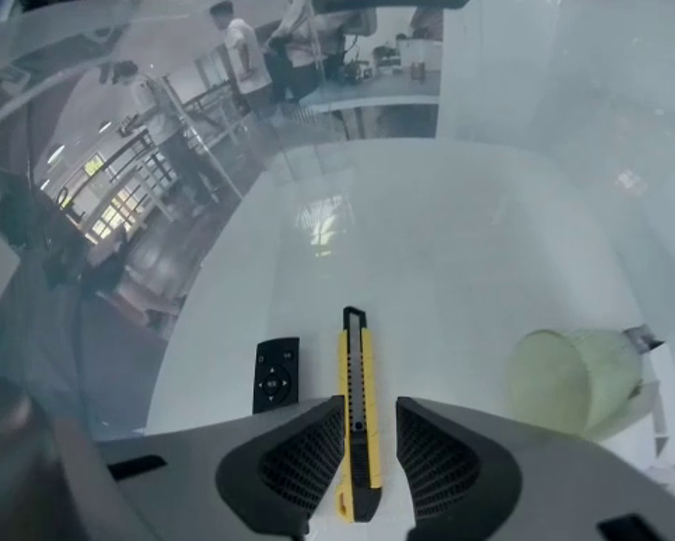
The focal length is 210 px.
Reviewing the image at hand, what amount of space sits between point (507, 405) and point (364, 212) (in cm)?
25.5

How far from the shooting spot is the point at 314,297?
0.21 m

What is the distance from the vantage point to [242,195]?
0.38m

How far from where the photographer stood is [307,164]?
369 mm

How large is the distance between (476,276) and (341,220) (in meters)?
0.17

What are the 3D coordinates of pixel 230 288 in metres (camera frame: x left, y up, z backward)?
(0.134, -0.019, -0.256)

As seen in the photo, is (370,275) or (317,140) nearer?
(370,275)

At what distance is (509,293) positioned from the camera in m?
0.16

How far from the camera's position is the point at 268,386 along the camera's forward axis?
15.1cm

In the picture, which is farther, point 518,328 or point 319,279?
point 319,279

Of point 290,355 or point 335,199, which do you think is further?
point 335,199

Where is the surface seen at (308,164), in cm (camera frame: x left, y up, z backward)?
(5.4, 18.9, -37.0)

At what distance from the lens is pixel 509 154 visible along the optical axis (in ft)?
0.92

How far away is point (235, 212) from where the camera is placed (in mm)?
356

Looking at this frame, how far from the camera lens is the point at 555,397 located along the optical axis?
0.10 meters

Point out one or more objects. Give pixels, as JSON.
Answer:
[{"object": "yellow utility knife", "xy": [356, 362]}]

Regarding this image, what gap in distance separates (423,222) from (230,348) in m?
0.26

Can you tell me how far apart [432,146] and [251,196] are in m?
0.33
